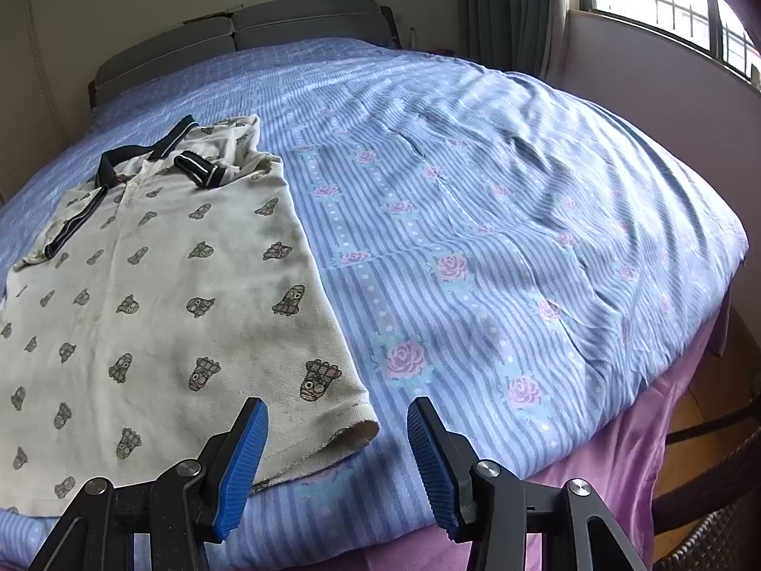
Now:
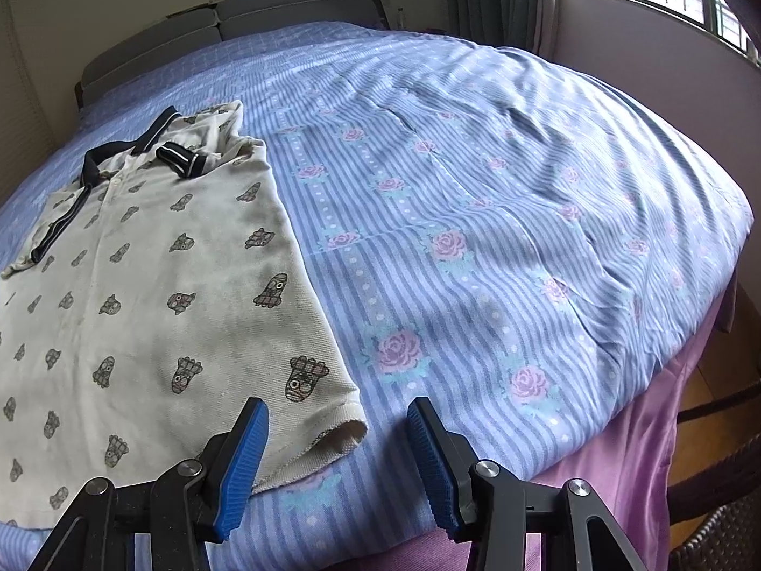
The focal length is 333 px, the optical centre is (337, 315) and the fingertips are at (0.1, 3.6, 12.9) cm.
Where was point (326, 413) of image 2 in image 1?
[339, 412]
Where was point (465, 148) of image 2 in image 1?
[471, 175]
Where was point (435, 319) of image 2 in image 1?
[438, 332]
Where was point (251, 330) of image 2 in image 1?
[269, 335]
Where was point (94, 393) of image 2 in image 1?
[110, 388]
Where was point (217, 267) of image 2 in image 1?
[237, 276]
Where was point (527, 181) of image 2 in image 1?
[527, 209]
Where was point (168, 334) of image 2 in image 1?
[188, 335]
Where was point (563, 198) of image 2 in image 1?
[560, 226]
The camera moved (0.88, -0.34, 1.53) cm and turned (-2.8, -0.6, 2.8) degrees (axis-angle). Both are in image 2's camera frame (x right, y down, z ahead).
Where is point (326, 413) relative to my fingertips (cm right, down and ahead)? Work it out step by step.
Match in image 1: (339, 412)
Lens distortion: small
With the camera's turn undone = (339, 412) rotated by (2.8, 0.6, -2.8) degrees = (347, 394)
Parallax in x = 347 - 326 = 21 px
Pixels from centre = 347 - 337 = 10 px
Depth = (focal length × move right - pixels from centre × move ahead) / parallax = (333 × 0.88 - 10 × 1.53) / 21 = (293.04 - 15.3) / 21 = 277.74 / 21 = 13.2 cm
Right of the camera = (x - centre x) × depth / focal length = (326 - 337) × 13.2 / 333 = -0.4 cm
Down from the camera = (y - centre y) × depth / focal length = (413 - 315) × 13.2 / 333 = 3.9 cm
Offset = (right, down, depth) - fingertips = (-0.4, 3.9, 13.2) - (0.1, 3.6, 12.9) = (-0.5, 0.3, 0.3) cm
Would the fingertips close on that exact spot? yes
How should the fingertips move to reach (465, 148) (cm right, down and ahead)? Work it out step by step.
Match in image 1: (471, 175)
Lens distortion: too large to triangulate
Estimated depth ≈ 25.2 cm
Right of the camera ≈ 11.3 cm
Down from the camera ≈ -14.8 cm
Offset = (right, down, depth) - fingertips = (11.3, -14.8, 25.2) - (0.1, 3.6, 12.9) = (11.2, -18.4, 12.3) cm
Would the fingertips close on that exact spot? no
